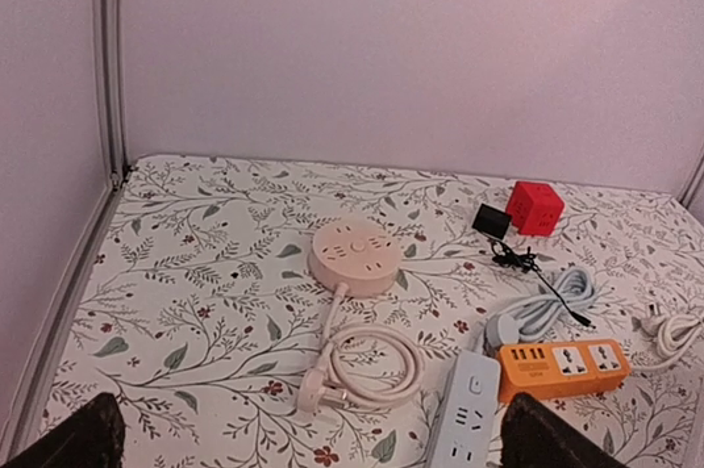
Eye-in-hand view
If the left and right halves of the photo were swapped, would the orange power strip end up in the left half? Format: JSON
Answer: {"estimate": "yes"}
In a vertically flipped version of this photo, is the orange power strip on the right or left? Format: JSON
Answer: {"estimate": "right"}
